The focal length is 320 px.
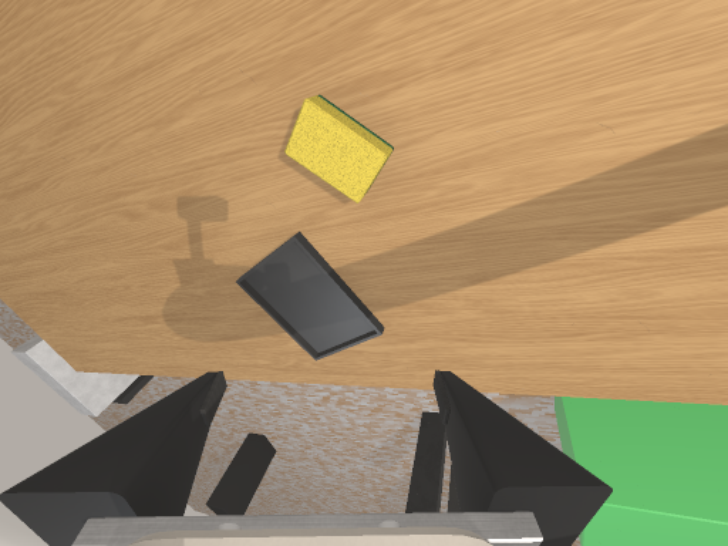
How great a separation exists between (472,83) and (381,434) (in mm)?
2216

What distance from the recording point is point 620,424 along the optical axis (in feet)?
3.574

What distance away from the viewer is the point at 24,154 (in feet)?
1.627

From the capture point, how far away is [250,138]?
371 millimetres

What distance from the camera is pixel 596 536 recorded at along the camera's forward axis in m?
1.034

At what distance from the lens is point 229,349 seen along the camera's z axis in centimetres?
63.2

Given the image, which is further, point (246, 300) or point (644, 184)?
point (246, 300)

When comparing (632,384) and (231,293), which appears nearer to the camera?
(632,384)

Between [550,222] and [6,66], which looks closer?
[550,222]

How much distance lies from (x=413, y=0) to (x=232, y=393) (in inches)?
103.93

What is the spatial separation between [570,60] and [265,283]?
43.4cm

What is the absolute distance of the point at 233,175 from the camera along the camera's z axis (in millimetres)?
406

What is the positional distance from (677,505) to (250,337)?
1210 mm

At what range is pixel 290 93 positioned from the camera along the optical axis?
0.330 metres

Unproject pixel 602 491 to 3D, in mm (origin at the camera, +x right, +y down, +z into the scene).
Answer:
(54, 49, 73)

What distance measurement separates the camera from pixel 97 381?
1885 mm

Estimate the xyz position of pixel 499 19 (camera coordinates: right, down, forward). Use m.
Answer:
(0.106, -0.198, 0.253)
